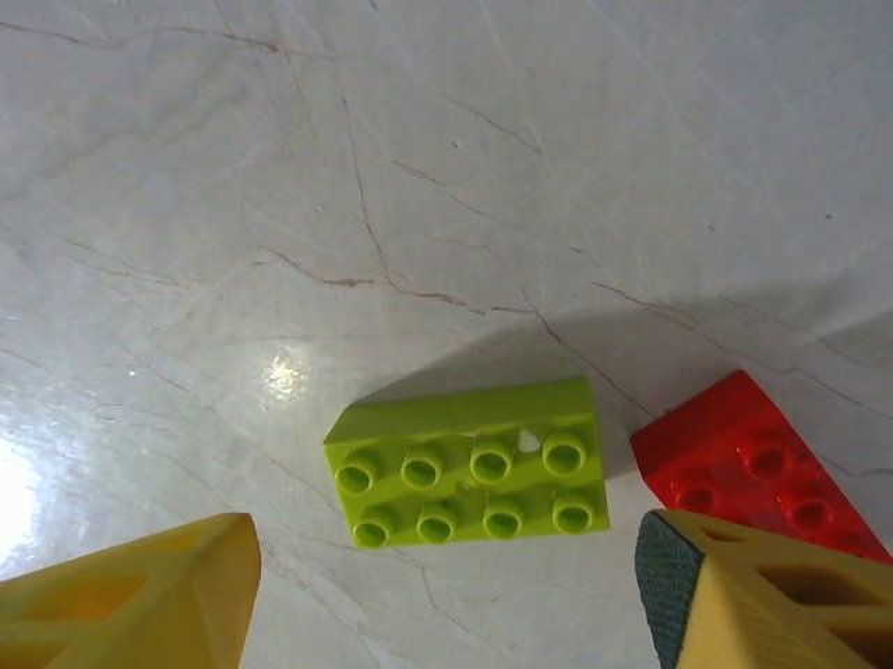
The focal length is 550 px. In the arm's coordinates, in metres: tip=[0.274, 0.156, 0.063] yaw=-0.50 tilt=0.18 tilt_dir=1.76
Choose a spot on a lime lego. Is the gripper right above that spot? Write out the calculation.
Lime lego: pixel (473, 464)
Where the gripper would land: (464, 445)
Gap right in the image ≈ 0.003 m
Gap up in the image ≈ -0.003 m
Image right, in the arm's axes = (cos(yaw), sin(yaw)) = (cos(-0.50), sin(-0.50)) = (0.878, -0.479)
Image up, in the arm's axes = (-sin(yaw), cos(yaw)) = (0.479, 0.878)
Move = gap right · image right + gap up · image up = 0.003 · (0.878, -0.479) + (-0.003) · (0.479, 0.878) = (0.001, -0.004) m
Target = tip + move = (0.274, 0.156) + (0.001, -0.004) = (0.275, 0.152) m
Length of the move = √(0.001² + (-0.004)²) = 0.004 m
Lined up (within 0.02 m)? 0.004 < 0.02, so yes
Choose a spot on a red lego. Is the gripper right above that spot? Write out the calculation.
Red lego: pixel (747, 467)
Where the gripper would land: (464, 445)
Gap right in the image ≈ 0.058 m
Gap up in the image ≈ 0.000 m
Image right, in the arm's axes = (cos(yaw), sin(yaw)) = (cos(-0.50), sin(-0.50)) = (0.878, -0.479)
Image up, in the arm's axes = (-sin(yaw), cos(yaw)) = (0.479, 0.878)
Move = gap right · image right + gap up · image up = 0.058 · (0.878, -0.479) + 0.000 · (0.479, 0.878) = (0.051, -0.028) m
Target = tip + move = (0.274, 0.156) + (0.051, -0.028) = (0.325, 0.128) m
Length of the move = √(0.051² + (-0.028)²) = 0.058 m
Lined up (within 0.02 m)? 0.058 ≥ 0.02, so no
